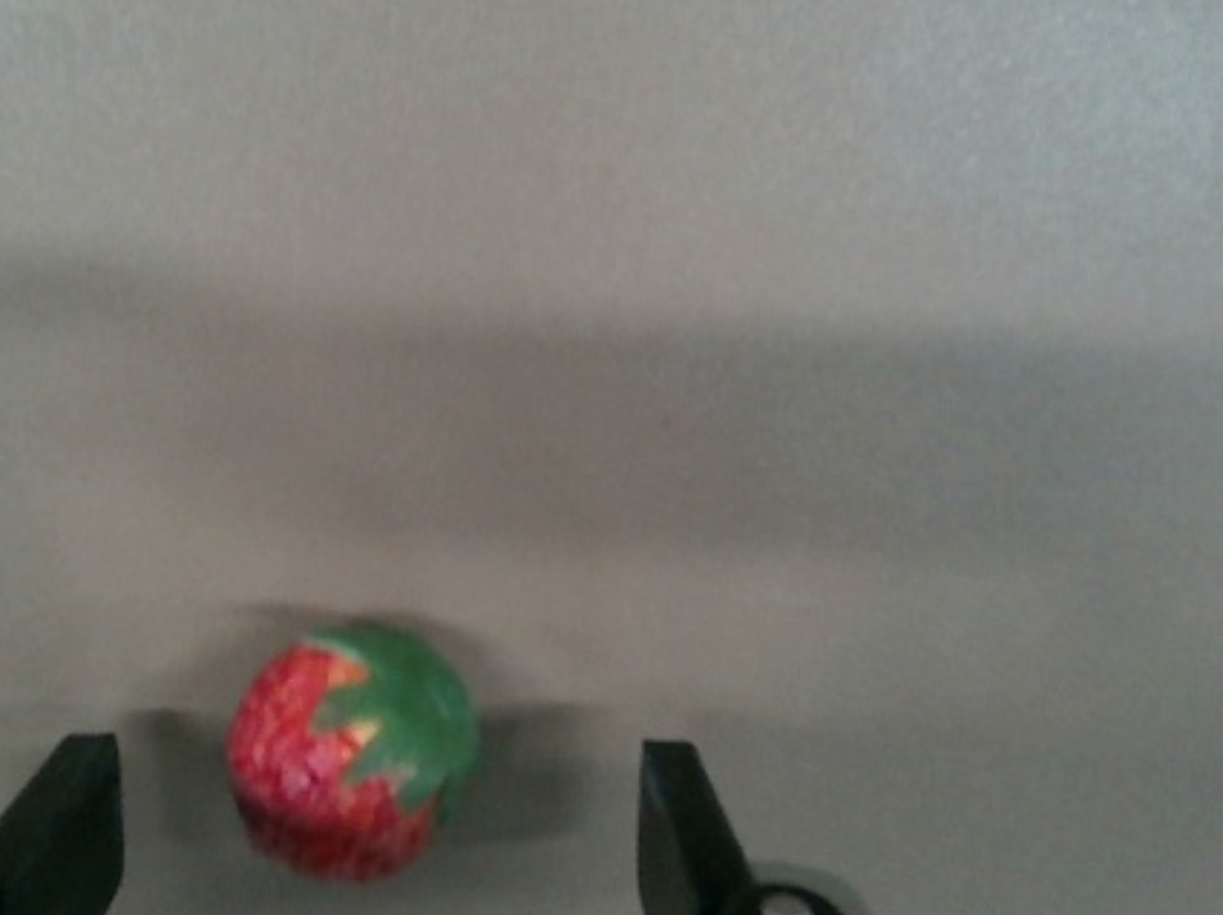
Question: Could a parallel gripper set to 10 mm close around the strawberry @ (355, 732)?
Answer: No.

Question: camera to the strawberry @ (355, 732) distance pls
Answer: 6 in.

